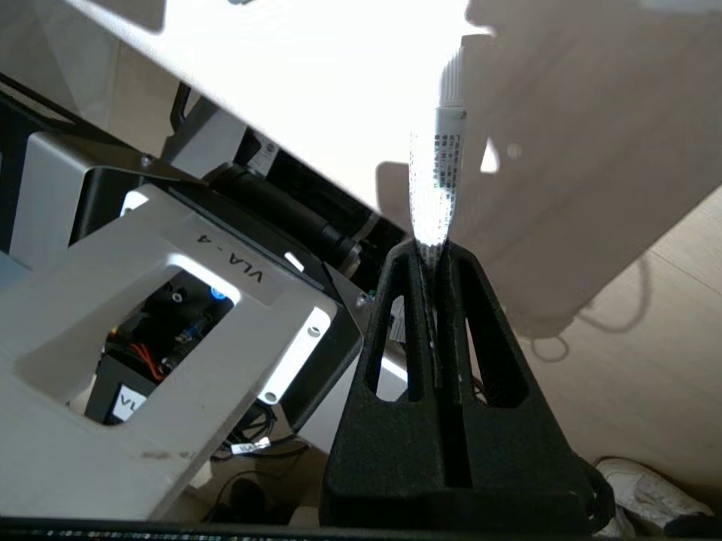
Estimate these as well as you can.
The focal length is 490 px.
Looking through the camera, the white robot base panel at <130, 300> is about 34.6 centimetres away.
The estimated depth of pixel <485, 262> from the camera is 18.5 centimetres.
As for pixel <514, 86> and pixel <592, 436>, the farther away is pixel <592, 436>.
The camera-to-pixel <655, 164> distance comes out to 14.7 centimetres.
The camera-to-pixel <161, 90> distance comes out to 109.0 centimetres.
